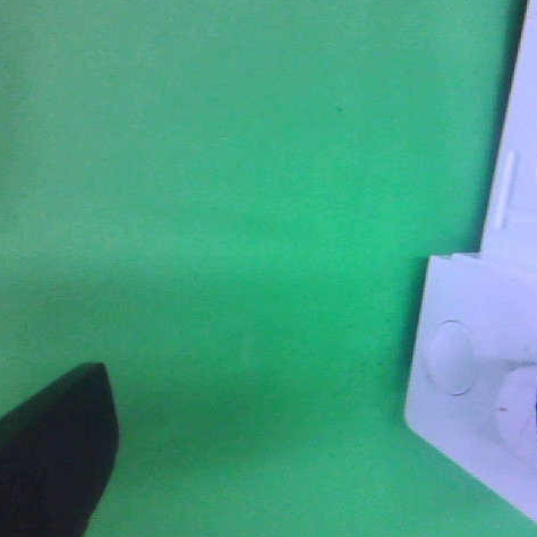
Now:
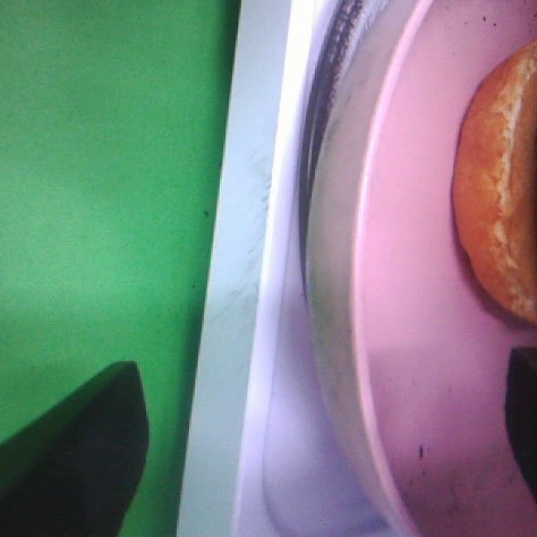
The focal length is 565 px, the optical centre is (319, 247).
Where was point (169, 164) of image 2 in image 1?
out of view
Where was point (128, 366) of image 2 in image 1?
on the gripper
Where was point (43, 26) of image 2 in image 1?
out of view
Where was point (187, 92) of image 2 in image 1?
out of view
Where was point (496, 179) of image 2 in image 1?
out of view
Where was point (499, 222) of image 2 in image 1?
out of view
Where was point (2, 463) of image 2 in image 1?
on the gripper
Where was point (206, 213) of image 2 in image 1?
out of view
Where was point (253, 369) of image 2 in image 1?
out of view
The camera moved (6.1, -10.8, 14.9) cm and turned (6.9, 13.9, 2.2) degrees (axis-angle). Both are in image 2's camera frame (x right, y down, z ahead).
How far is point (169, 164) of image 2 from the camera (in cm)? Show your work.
In image 1: out of view, so can't triangulate
Depth by eye ≈ 18.7 cm
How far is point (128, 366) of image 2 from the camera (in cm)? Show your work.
In image 1: it moves with the camera, so can't triangulate
Depth by eye ≈ 11.2 cm
